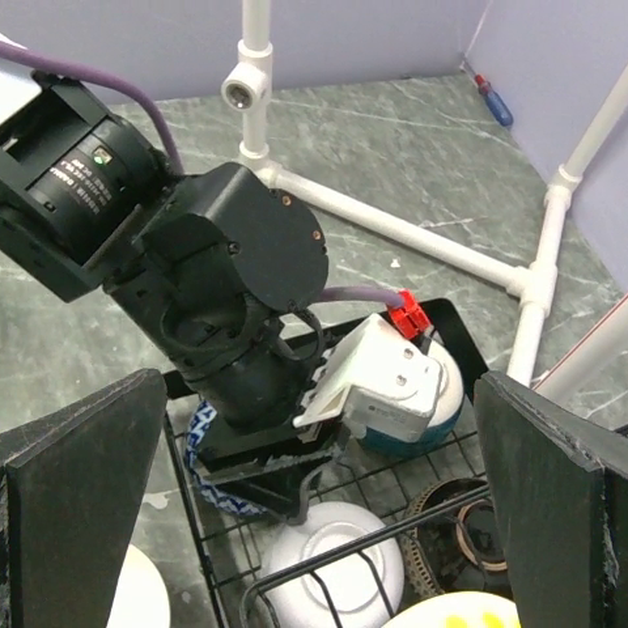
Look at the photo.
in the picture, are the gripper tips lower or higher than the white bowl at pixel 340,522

higher

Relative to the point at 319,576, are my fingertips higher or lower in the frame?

higher

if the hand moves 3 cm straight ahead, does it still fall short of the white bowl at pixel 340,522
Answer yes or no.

yes

